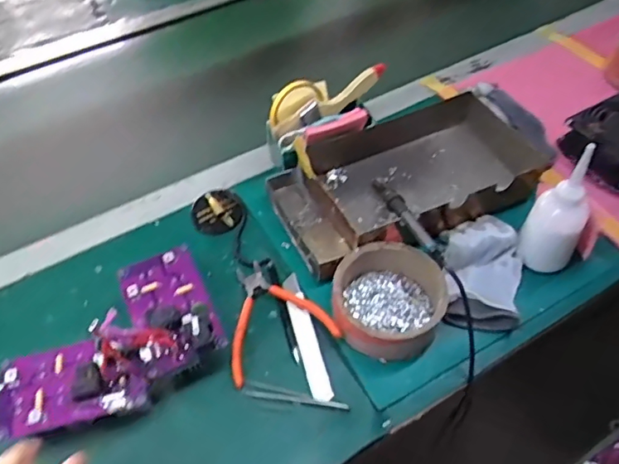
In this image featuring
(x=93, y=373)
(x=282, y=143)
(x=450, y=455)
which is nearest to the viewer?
(x=93, y=373)

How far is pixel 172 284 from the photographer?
1.979 ft

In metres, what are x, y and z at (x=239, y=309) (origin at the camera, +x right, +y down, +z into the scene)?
(-0.083, 0.092, 0.645)

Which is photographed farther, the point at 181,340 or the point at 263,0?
the point at 263,0

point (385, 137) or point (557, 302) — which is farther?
point (385, 137)

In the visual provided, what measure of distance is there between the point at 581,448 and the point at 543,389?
0.166 metres

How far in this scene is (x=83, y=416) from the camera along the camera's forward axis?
20.40 inches

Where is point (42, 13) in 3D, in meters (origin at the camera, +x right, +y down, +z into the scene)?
(-0.508, -0.415, 1.031)

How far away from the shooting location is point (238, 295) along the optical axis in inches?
25.61

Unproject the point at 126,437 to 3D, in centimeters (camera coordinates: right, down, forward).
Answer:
(-18.2, 20.4, 53.7)

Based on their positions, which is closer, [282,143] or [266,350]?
[266,350]

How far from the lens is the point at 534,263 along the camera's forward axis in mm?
660

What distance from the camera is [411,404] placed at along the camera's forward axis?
56.4 centimetres

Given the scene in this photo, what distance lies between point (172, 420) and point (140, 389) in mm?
52

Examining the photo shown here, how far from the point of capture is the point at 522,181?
708 mm

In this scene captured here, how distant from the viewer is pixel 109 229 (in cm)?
71.5

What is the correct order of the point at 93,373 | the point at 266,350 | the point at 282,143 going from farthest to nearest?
the point at 282,143, the point at 266,350, the point at 93,373

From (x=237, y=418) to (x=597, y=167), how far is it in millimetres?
567

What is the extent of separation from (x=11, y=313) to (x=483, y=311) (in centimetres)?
54.9

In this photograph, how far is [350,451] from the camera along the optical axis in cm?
53.2

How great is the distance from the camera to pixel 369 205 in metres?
0.713

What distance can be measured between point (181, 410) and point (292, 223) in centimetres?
25.9

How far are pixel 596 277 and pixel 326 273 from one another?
32.3 cm
